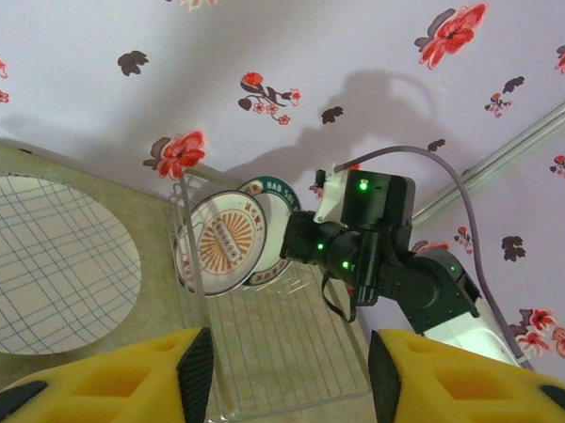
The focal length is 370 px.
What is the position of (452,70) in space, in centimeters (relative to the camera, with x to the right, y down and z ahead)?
(30.1, -25.1, 64.5)

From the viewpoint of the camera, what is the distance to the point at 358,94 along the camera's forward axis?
63.9cm

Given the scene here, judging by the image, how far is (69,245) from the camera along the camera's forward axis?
50.3 centimetres

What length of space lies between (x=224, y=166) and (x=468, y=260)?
0.589m

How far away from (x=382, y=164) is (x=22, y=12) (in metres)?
0.648

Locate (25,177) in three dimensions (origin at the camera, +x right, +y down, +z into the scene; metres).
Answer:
(-0.357, -0.048, 0.514)

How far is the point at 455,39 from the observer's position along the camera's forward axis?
60.1cm

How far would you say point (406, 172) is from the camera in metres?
0.826

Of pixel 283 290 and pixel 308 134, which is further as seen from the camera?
pixel 283 290

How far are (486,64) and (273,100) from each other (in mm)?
392

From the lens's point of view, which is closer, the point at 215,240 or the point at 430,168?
the point at 215,240

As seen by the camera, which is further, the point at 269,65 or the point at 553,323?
the point at 553,323

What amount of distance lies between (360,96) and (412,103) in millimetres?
115

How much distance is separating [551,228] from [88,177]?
88.7cm

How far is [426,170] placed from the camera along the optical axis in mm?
840

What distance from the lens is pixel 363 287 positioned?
0.371 m

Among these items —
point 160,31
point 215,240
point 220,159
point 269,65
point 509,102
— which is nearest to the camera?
point 160,31

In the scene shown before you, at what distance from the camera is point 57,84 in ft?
1.659

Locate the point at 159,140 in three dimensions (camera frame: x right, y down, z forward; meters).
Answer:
(-0.204, -0.118, 0.614)

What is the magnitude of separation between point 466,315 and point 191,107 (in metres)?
0.475

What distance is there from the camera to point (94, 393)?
69 millimetres

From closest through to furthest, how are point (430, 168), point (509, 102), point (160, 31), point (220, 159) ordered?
point (160, 31), point (220, 159), point (509, 102), point (430, 168)

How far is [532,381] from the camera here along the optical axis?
0.207 feet
